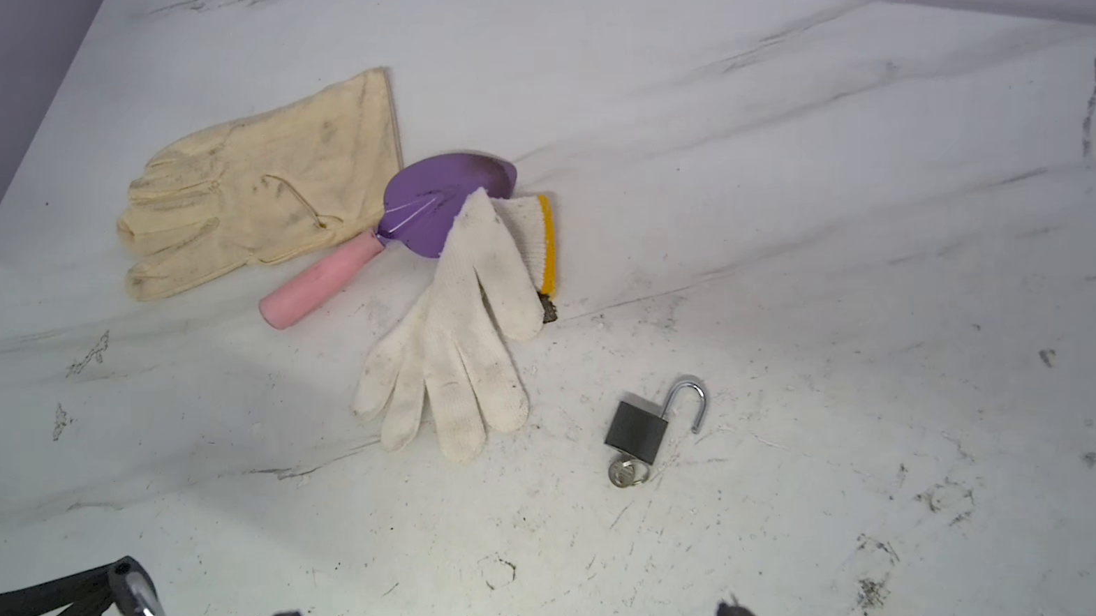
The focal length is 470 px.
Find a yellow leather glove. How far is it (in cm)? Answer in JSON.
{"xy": [262, 188], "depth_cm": 38.3}
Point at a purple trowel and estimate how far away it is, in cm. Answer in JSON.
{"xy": [430, 188], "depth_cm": 33.8}
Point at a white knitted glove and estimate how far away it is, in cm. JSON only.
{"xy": [444, 354], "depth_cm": 31.9}
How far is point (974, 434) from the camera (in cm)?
27.4
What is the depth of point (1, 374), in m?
0.401
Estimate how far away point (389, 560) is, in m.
0.313
